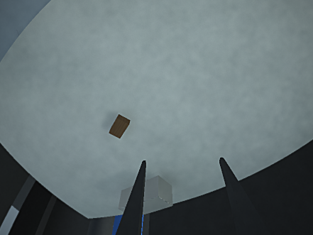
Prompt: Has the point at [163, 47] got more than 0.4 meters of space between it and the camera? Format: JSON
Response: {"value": false}

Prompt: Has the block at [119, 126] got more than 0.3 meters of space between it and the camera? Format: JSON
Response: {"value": false}

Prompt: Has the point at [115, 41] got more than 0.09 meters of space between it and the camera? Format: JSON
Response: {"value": true}

